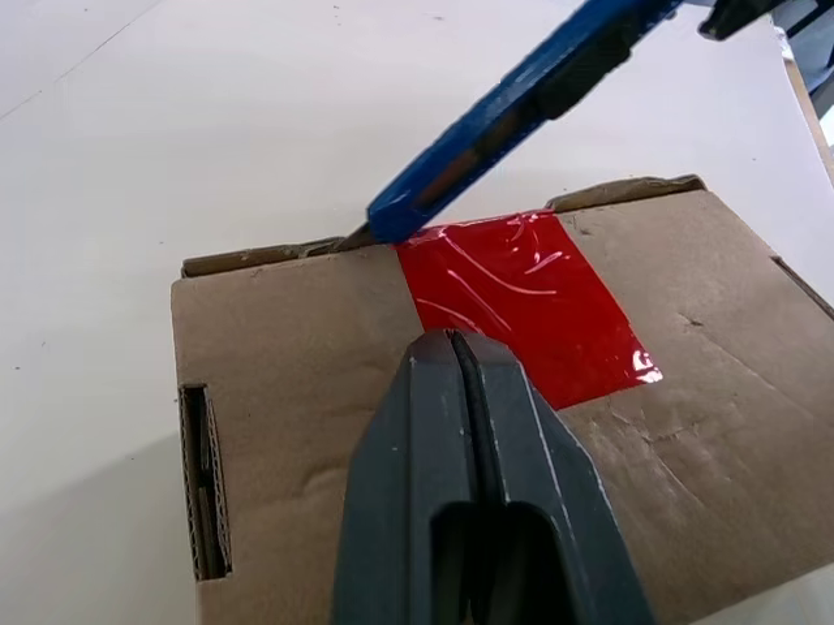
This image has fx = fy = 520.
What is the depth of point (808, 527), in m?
0.092
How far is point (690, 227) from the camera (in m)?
0.136
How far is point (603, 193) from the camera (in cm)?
14.1
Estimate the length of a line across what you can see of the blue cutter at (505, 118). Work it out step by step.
Physical span ~ 1.1 cm
Edge pixels: (484, 96), (523, 138)
Apparent span = sqrt((523 - 484)**2 + (138 - 96)**2) = 57 px
